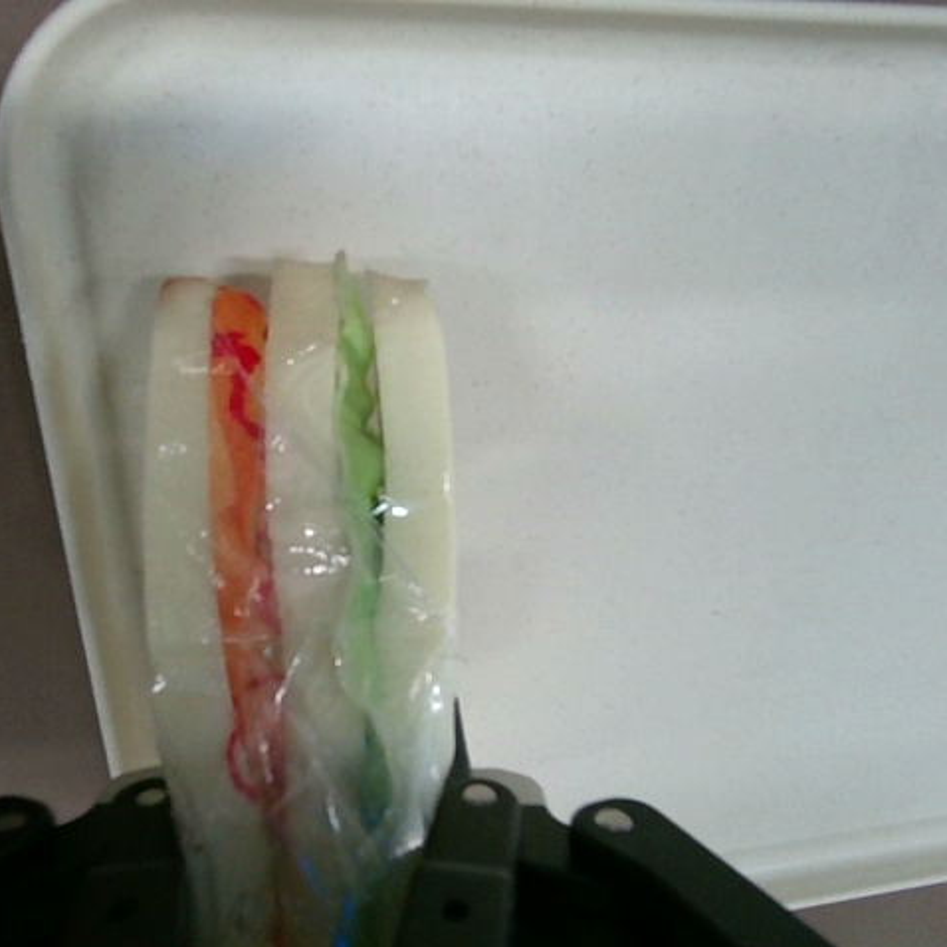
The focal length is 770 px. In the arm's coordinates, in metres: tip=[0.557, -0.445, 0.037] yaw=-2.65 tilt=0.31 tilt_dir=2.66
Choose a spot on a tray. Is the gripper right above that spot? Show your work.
Tray: at (710, 397)
Where the gripper would land: (324, 639)
Gap right in the image ~ 0.095 m
Gap up in the image ~ 0.057 m
Image right, in the arm's axes = (cos(yaw), sin(yaw)) = (cos(-2.65), sin(-2.65)) = (-0.882, -0.472)
Image up, in the arm's axes = (-sin(yaw), cos(yaw)) = (0.472, -0.882)
Move = gap right * image right + gap up * image up = 0.095 * (-0.882, -0.472) + 0.057 * (0.472, -0.882) = (-0.057, -0.095) m
New position = tip + move = (0.557, -0.445) + (-0.057, -0.095) = (0.500, -0.540) m
Length of the move = sqrt((-0.057)**2 + (-0.095)**2) = 0.111 m
Lined up (within 0.02 m)? 0.111 >= 0.02, so no
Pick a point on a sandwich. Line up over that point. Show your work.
Sandwich: at (298, 575)
Where the gripper would land: (324, 639)
Gap right in the image ~ -0.008 m
Gap up in the image ~ 0.057 m
Image right, in the arm's axes = (cos(yaw), sin(yaw)) = (cos(-2.65), sin(-2.65)) = (-0.882, -0.472)
Image up, in the arm's axes = (-sin(yaw), cos(yaw)) = (0.472, -0.882)
Move = gap right * image right + gap up * image up = -0.008 * (-0.882, -0.472) + 0.057 * (0.472, -0.882) = (0.034, -0.046) m
New position = tip + move = (0.557, -0.445) + (0.034, -0.046) = (0.591, -0.491) m
Length of the move = sqrt(0.034**2 + (-0.046)**2) = 0.057 m
Lined up already (within 0.02 m)? 0.057 >= 0.02, so no
